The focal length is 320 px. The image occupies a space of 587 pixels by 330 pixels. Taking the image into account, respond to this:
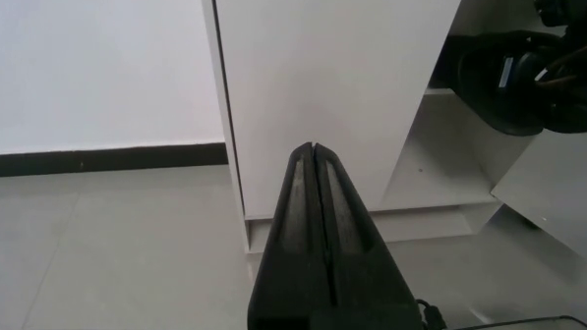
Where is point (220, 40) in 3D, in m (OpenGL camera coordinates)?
(-0.066, 0.112, -0.285)

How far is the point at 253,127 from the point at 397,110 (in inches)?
6.73

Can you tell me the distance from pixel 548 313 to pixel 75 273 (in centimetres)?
86.2

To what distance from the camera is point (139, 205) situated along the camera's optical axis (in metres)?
0.650

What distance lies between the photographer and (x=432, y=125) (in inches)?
25.91

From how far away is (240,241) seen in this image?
618 mm

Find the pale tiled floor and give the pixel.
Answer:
(101,252)

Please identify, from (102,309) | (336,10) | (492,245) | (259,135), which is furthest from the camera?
(492,245)

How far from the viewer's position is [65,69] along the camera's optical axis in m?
0.534

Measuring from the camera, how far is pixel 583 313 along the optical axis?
1.896 feet

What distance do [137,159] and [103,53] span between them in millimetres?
236

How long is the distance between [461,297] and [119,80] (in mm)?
738

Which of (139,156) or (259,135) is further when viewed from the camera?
(139,156)

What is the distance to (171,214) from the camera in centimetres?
64.2

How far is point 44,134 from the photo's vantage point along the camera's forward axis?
0.616 meters

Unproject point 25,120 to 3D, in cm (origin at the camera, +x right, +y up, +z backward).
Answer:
(-51.7, 8.6, -59.1)

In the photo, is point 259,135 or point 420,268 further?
point 420,268

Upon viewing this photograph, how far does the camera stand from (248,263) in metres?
0.592
